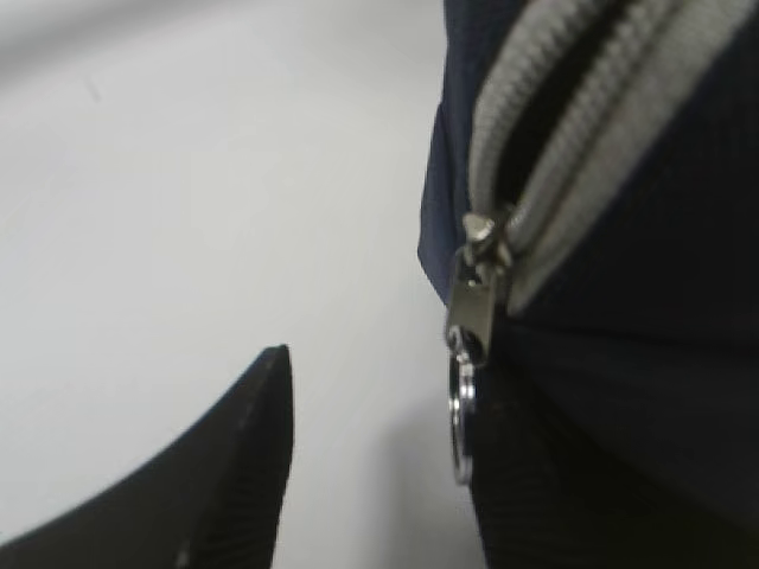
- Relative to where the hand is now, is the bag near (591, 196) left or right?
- right
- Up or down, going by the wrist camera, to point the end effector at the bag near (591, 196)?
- up
